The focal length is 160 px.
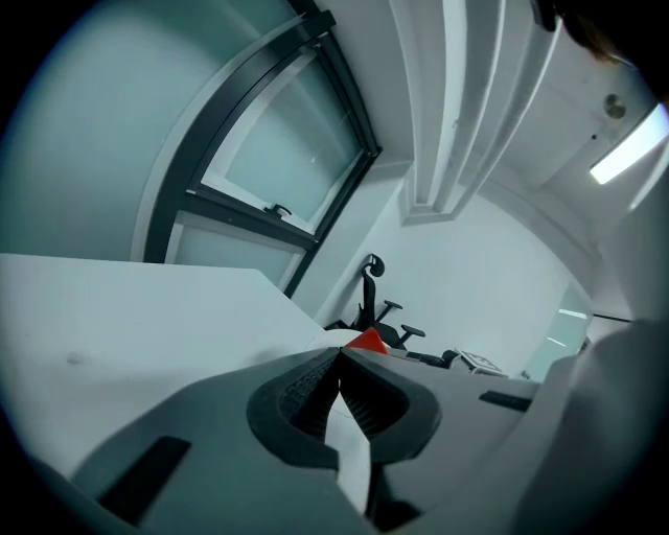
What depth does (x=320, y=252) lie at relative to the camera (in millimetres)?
1098

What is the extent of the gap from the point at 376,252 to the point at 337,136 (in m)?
1.057

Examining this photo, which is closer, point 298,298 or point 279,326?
point 279,326

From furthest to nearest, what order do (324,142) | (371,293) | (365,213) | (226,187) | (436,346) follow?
(436,346), (371,293), (365,213), (324,142), (226,187)

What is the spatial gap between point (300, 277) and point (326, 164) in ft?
2.524

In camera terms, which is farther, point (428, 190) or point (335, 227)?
point (428, 190)

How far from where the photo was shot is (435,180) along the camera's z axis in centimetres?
123.1

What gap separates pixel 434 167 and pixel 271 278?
1553 mm

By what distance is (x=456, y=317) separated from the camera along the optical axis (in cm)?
144.9

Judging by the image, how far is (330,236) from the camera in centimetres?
107.5

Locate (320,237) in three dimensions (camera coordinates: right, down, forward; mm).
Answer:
(-107, -211, 1072)

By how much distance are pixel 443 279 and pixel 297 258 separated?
1.544 meters

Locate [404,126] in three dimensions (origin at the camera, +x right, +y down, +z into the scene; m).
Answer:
(0.380, -0.792, 0.665)

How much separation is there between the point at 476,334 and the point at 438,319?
1.615 ft

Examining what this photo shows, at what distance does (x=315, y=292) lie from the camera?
109.0 centimetres

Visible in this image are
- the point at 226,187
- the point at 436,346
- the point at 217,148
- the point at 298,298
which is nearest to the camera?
the point at 217,148

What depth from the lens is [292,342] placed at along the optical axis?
34.8cm

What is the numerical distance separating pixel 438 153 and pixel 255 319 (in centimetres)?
146.4

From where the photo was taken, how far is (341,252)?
103.7 cm

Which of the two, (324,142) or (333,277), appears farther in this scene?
(333,277)

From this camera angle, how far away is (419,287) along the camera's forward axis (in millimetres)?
1643

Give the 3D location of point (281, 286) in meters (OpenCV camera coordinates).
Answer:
(-0.409, 0.140, 1.149)

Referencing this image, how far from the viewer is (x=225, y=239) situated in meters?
0.627
